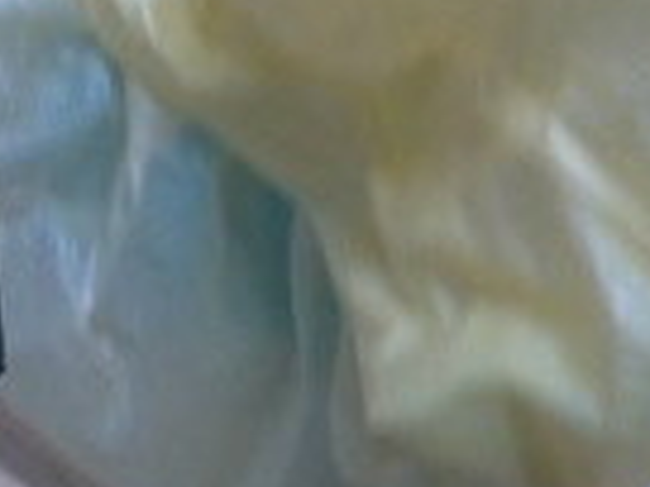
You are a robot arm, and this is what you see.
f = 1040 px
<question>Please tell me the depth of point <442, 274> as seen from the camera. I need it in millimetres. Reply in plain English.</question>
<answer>The distance between the lens and point <442, 274> is 123 mm.</answer>
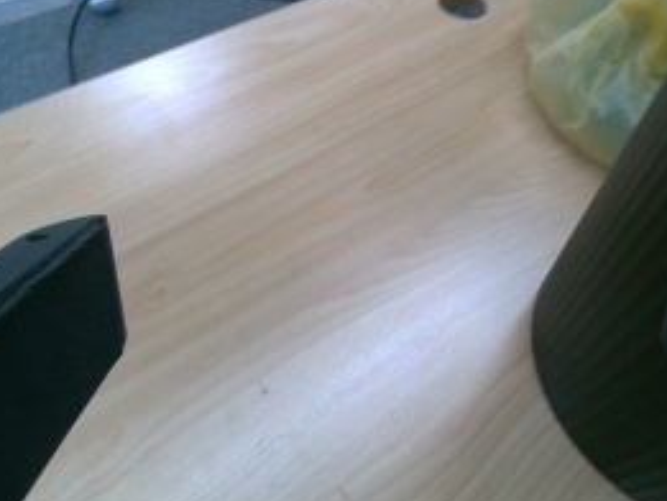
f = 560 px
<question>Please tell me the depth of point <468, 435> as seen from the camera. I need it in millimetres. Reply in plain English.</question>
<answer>The distance between the lens and point <468, 435> is 306 mm.</answer>
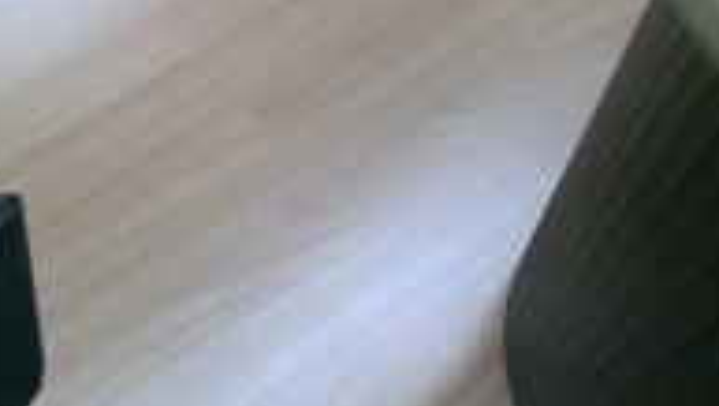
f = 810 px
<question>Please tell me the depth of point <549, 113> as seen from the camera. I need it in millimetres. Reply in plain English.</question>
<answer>The distance between the lens and point <549, 113> is 401 mm.</answer>
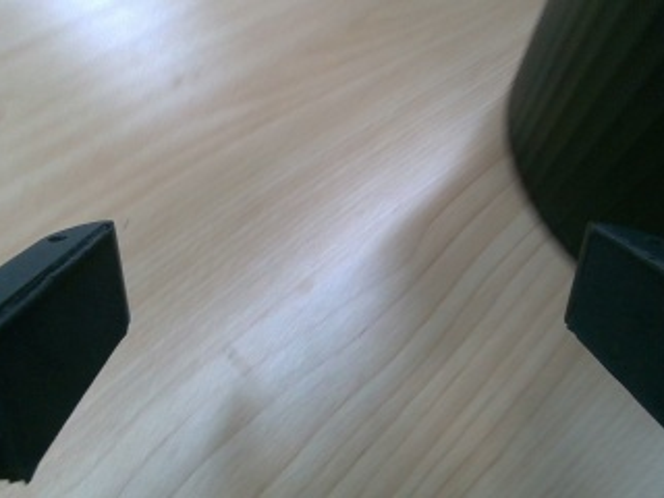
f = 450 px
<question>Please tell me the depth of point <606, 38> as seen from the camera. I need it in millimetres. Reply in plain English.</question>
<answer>The distance between the lens and point <606, 38> is 133 mm.</answer>
